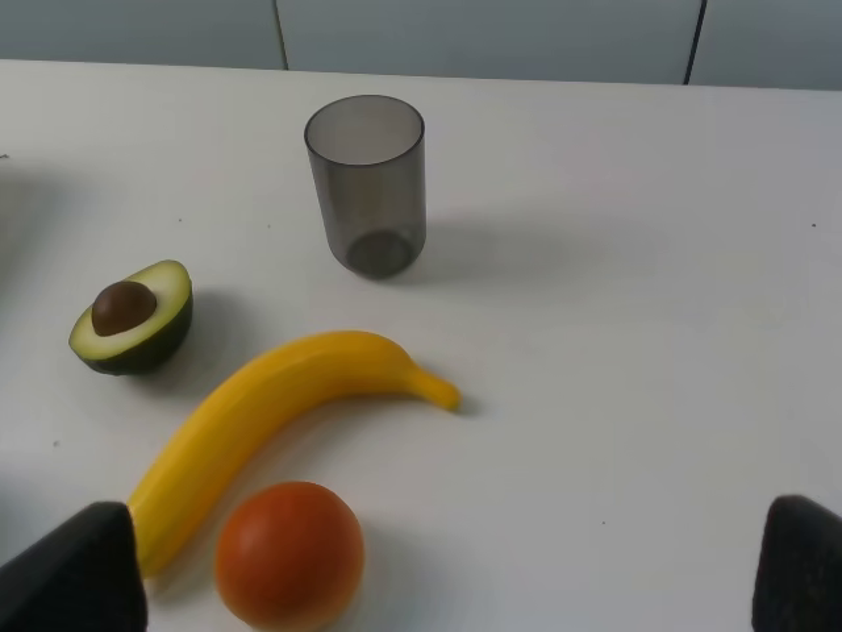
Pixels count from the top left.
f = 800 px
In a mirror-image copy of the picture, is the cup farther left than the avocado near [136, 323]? yes
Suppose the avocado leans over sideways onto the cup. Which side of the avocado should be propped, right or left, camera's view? right
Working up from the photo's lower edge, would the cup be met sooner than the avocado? no
